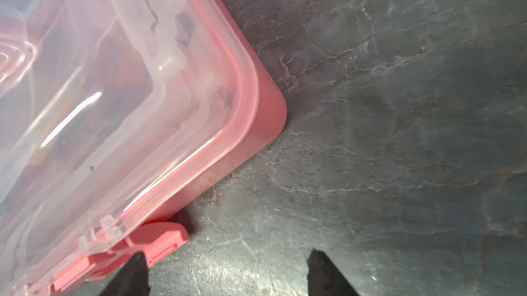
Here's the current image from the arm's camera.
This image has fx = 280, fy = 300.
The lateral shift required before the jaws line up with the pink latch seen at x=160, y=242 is 4.1 centimeters left.
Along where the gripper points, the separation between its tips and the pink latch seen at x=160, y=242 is 5.6 centimeters.
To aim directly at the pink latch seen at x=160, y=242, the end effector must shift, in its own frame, down.
